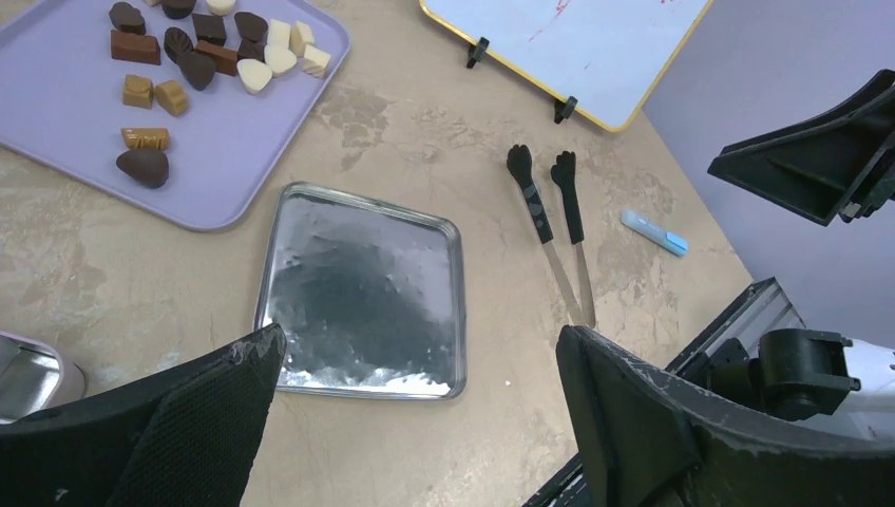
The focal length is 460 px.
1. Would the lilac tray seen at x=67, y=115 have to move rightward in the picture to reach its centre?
yes
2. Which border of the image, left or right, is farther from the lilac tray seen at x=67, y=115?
right
